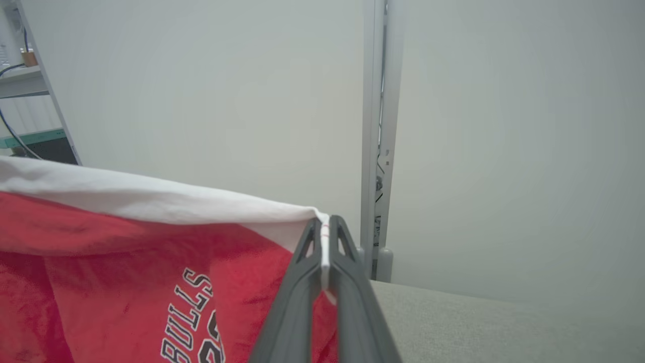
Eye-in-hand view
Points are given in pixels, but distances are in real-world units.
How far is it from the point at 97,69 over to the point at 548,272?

49.6 in.

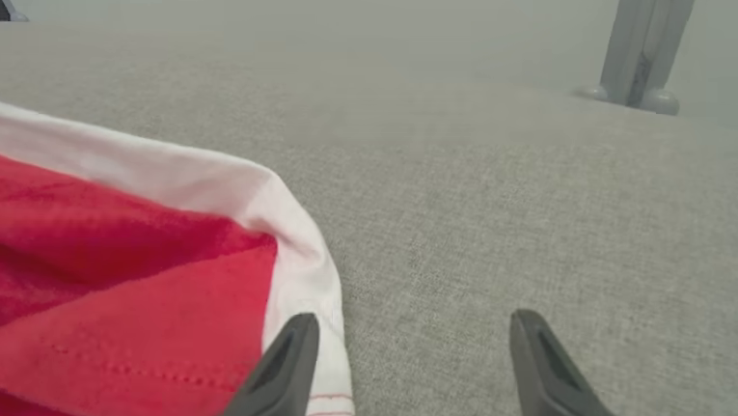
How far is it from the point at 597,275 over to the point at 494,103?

5.2 in.

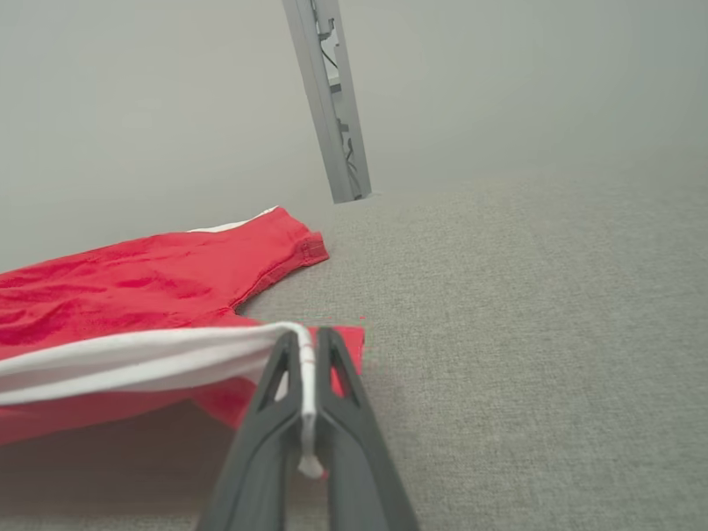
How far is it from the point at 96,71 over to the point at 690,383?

30.9 in.

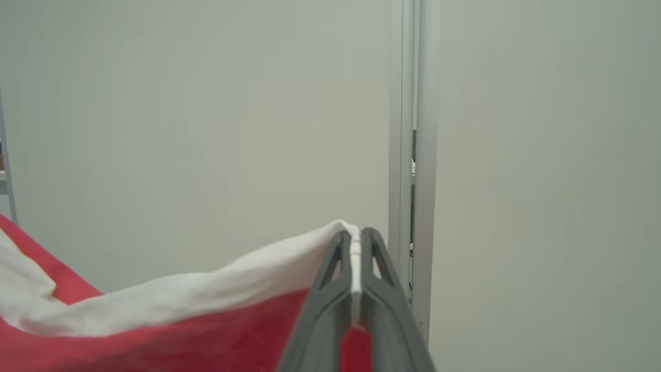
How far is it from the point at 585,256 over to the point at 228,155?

24.4 in.

